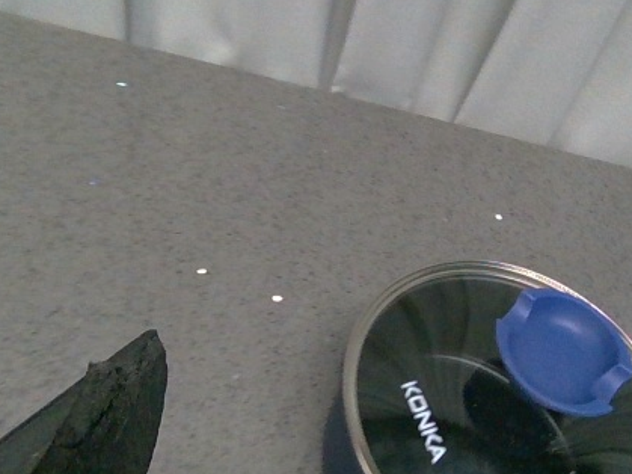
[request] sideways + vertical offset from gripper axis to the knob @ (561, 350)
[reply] 78 mm right; 101 mm down
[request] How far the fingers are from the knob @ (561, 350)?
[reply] 177 mm
